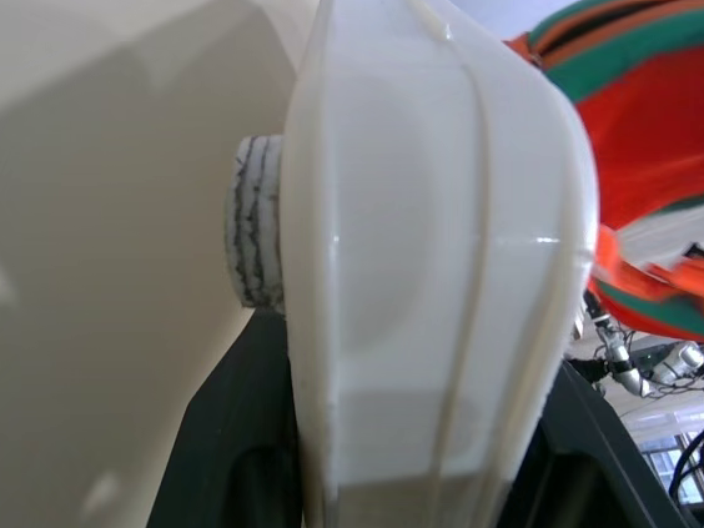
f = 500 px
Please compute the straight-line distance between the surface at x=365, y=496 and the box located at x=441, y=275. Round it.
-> 1 inch.
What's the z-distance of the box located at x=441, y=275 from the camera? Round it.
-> 2 inches.
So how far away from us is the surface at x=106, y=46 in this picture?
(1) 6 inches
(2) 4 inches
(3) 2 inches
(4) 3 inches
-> 2
